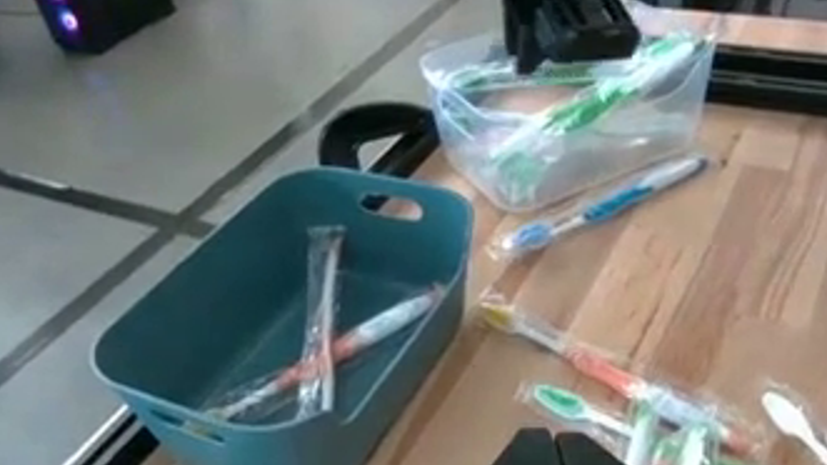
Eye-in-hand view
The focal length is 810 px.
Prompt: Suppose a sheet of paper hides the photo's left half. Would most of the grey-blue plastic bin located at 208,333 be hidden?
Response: yes

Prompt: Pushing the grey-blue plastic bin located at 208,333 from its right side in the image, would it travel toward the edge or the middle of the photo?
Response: the edge

